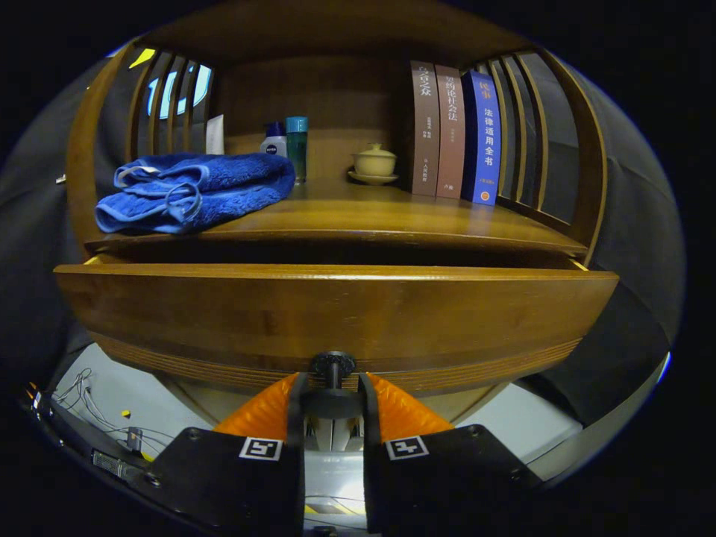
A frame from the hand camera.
<question>Do you see a saucer anywhere?</question>
<answer>yes</answer>
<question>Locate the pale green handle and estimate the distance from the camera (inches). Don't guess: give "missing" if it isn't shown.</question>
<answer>missing</answer>
<question>Pick the nearer of the wooden countertop @ <388, 221> and pixel <207, 333>. Don't guess: give "missing" if it isn't shown.</question>
<answer>pixel <207, 333></answer>
